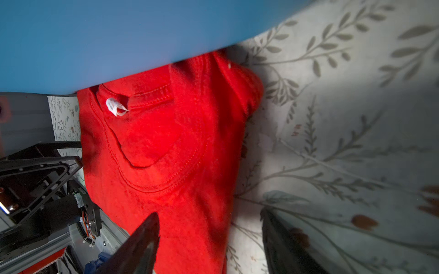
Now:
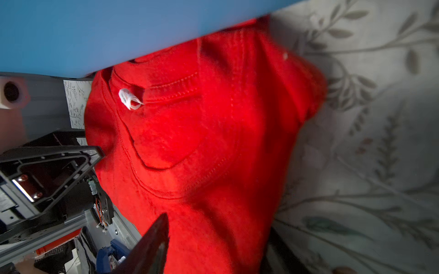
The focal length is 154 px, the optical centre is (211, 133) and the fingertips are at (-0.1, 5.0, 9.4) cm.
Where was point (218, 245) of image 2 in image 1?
[196, 226]
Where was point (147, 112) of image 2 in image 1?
[132, 117]
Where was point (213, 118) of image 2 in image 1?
[183, 115]
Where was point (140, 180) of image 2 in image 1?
[127, 180]
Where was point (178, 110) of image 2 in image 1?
[158, 112]
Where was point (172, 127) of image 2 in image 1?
[154, 127]
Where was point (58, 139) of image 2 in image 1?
[40, 151]
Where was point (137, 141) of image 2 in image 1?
[125, 144]
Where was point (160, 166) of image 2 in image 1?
[145, 163]
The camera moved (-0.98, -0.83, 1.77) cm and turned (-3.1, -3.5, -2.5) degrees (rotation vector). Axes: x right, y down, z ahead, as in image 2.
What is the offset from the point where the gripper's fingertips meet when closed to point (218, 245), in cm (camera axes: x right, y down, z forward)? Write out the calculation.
Same point in image 1: (196, 226)
Lens distortion: small
Corrected for the turn = (196, 226) rotated by (3.1, 3.5, 2.5) degrees = (202, 214)
Shift in y = 214 - 245 = -31 px
Pixels from centre = 214 - 133 = 81 px
Depth = (focal length * move down - pixels from centre * move ahead) / shift = (154 * (-0.83) - 81 * 1.77) / (-31) = (-127.82 - 143.37) / (-31) = -271.19 / (-31) = 8.7 cm
Right of the camera ~ 0.4 cm
Down from the camera ~ 6.0 cm
Offset = (right, down, depth) - fingertips = (0.4, 6.0, 8.7) - (-0.1, 5.0, 9.4) = (0.5, 1.0, -0.7) cm
Between the fingers? yes
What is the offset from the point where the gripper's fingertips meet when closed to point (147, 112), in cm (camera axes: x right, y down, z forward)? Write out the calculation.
Same point in image 1: (132, 117)
Lens distortion: small
Corrected for the turn = (132, 117) rotated by (3.1, 3.5, 2.5) degrees = (144, 106)
Shift in y = 106 - 112 = -6 px, too small to triangulate
Estimated depth ~ 11.4 cm
Right of the camera ~ -4.7 cm
Down from the camera ~ -1.4 cm
Offset = (right, down, depth) - fingertips = (-4.7, -1.4, 11.4) - (-0.1, 5.0, 9.4) = (-4.6, -6.4, 2.0) cm
Between the fingers? no
